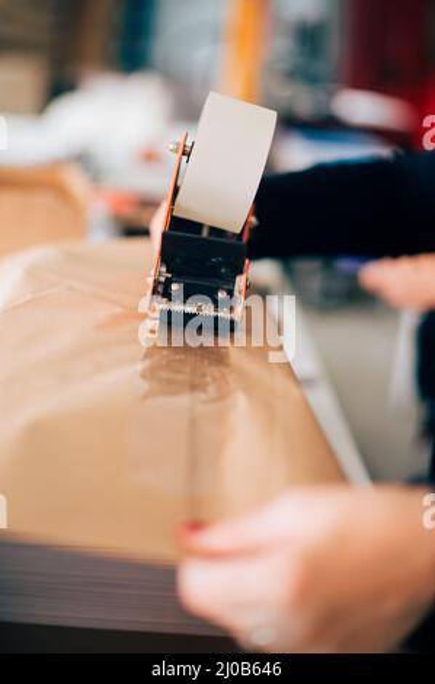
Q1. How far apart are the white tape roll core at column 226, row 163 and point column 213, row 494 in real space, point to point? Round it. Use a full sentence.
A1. A straight line from the white tape roll core at column 226, row 163 to point column 213, row 494 would be 26cm long.

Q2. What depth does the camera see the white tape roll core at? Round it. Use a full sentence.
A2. The white tape roll core appears at a camera distance of 76cm.

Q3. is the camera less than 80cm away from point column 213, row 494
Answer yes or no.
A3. Yes.

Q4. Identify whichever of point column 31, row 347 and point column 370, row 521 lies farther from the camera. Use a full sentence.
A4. Of point column 31, row 347 and point column 370, row 521, the camera is farther from point column 31, row 347.

